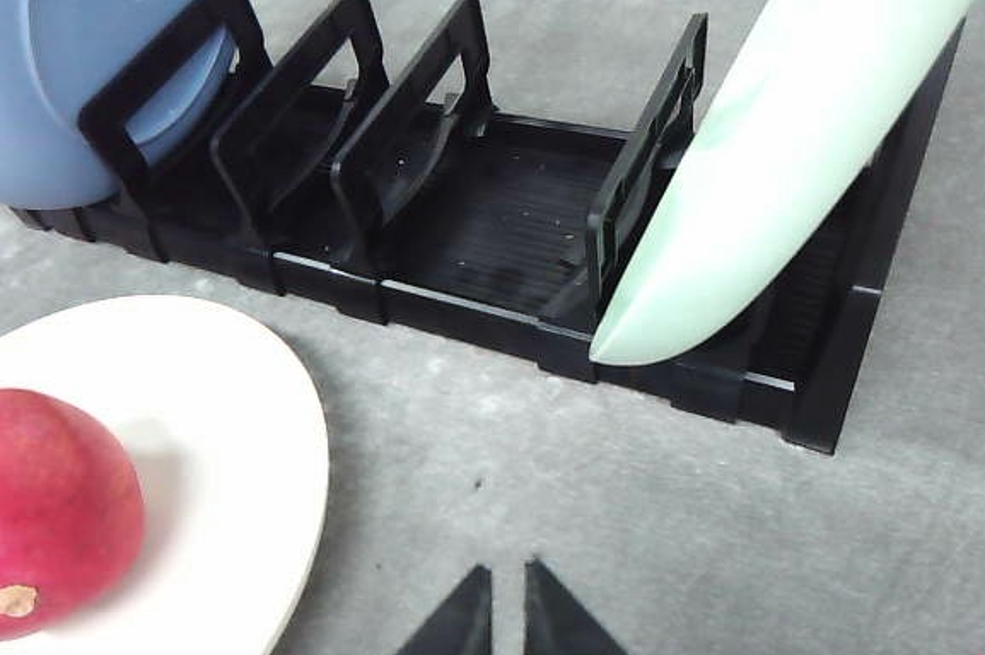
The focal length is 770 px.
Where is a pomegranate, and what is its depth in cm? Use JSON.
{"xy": [45, 500], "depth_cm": 22.5}
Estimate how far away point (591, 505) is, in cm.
25.6
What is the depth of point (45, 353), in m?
0.318
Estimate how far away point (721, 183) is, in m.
0.142
